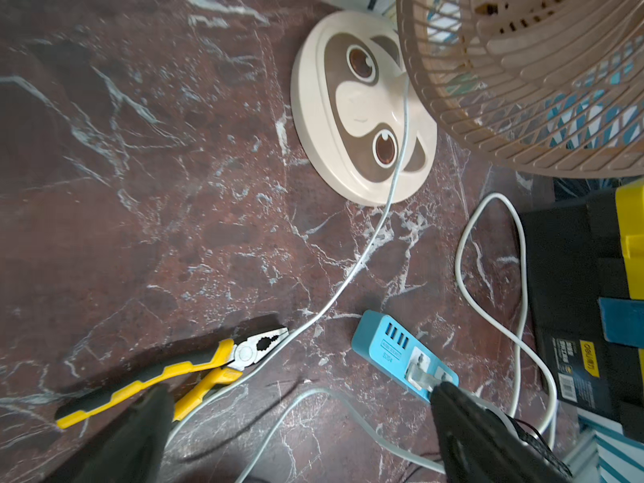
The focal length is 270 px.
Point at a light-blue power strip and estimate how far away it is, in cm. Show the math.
Pixel: (386, 344)
Endpoints: (391, 376), (417, 340)
Size in pixels = √((417 − 391)² + (376 − 340)²) = 44 px
Actual size ≈ 5.2 cm
Depth = focal length × actual size / size in pixels = 270 × 5.2 / 44 = 31.9 cm
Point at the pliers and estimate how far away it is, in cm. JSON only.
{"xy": [230, 358], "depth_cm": 23.5}
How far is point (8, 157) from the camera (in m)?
0.189
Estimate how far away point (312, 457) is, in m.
0.284
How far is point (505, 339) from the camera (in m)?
0.467
